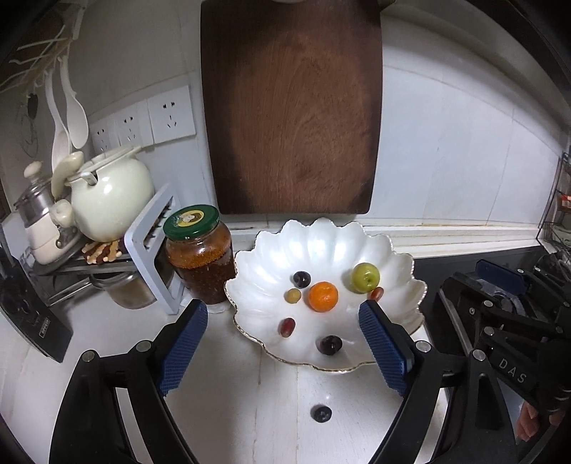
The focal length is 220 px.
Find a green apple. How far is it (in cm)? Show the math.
Location: (365, 277)
Edges: (365, 262), (365, 293)
Apparent size = 293 − 262 = 31 px
Real size ≈ 4.8 cm
Depth = focal length × real size / apparent size = 220 × 4.8 / 31 = 34.1 cm
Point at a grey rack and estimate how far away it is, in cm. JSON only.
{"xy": [150, 246], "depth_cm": 26.6}
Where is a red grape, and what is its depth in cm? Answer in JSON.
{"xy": [287, 327], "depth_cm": 28.2}
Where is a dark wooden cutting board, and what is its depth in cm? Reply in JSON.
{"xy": [289, 107], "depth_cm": 27.2}
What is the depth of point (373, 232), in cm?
41.9
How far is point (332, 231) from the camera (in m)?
0.41
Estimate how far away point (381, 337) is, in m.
0.08
